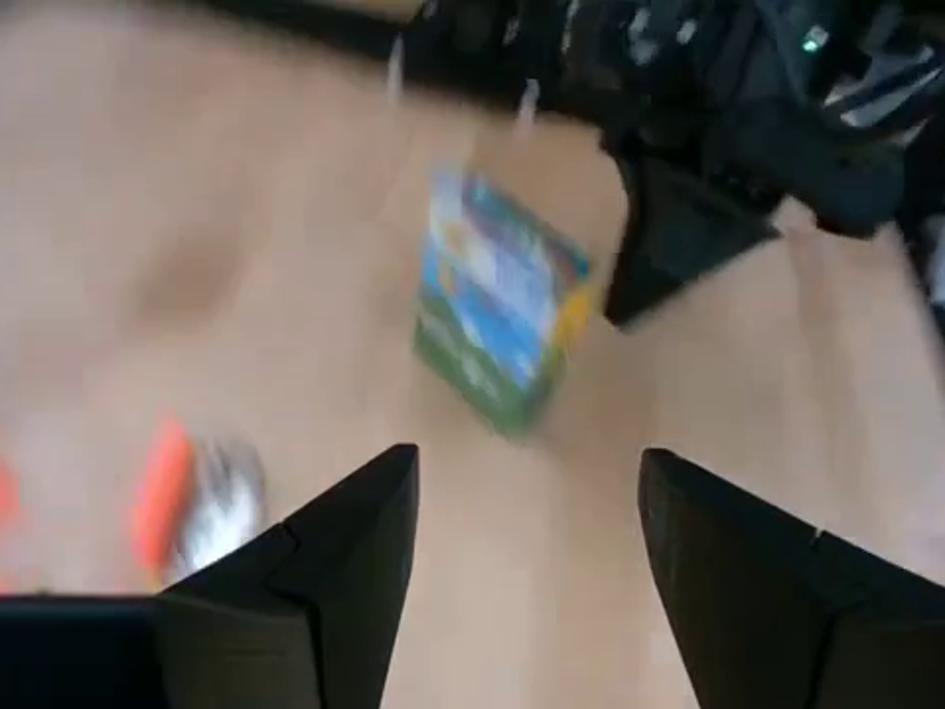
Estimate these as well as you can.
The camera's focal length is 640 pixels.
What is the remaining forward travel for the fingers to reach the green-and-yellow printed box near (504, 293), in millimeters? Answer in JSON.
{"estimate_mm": 172}
